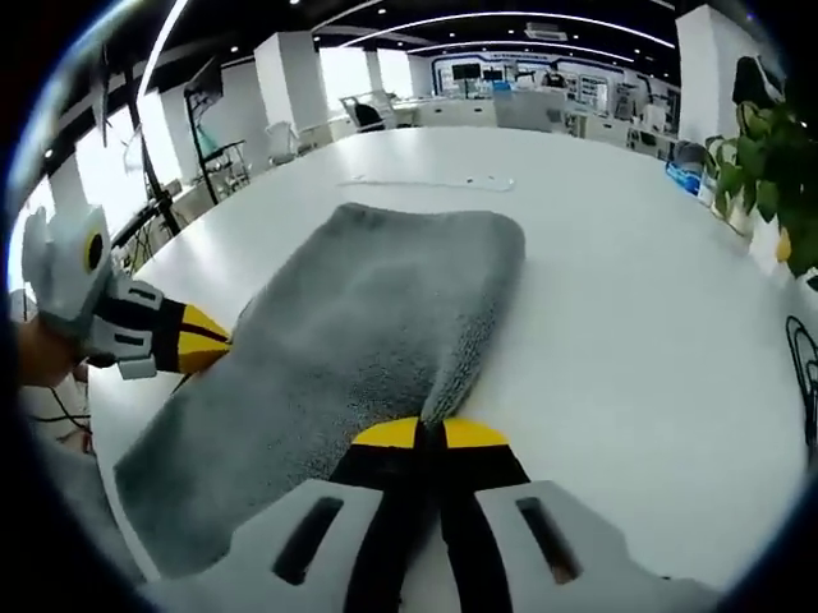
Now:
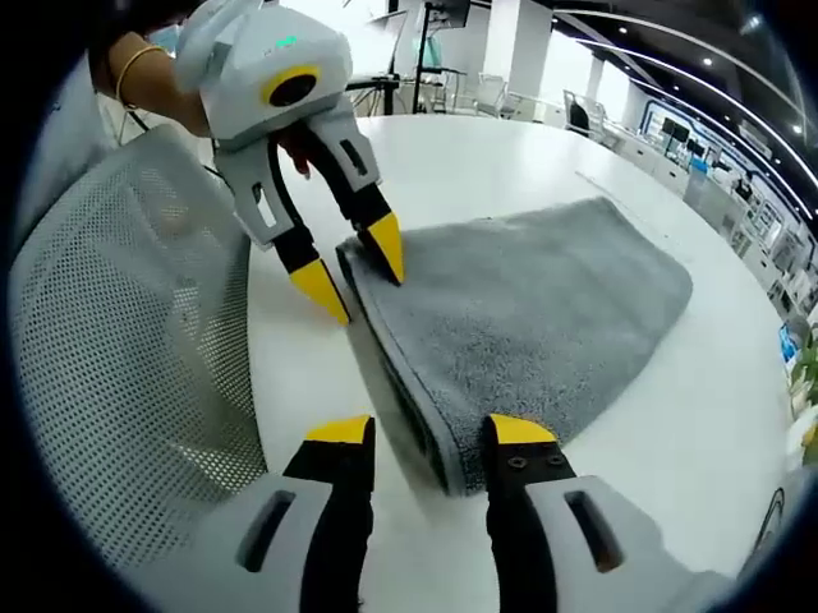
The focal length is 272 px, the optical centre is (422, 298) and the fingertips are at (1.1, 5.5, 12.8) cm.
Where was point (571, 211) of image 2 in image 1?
[301, 254]
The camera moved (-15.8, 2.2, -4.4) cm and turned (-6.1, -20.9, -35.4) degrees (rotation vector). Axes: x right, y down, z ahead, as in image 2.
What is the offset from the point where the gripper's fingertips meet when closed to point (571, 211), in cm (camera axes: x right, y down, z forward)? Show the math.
Same point in image 1: (301, 254)
Lens distortion: too large to triangulate
Estimated depth ≈ 26.5 cm
Right of the camera ≈ 17.1 cm
Down from the camera ≈ -10.0 cm
Offset = (right, down, depth) − fingertips = (17.1, -10.0, 26.5) − (1.1, 5.5, 12.8) = (16.0, -15.5, 13.7) cm
Between the fingers? no
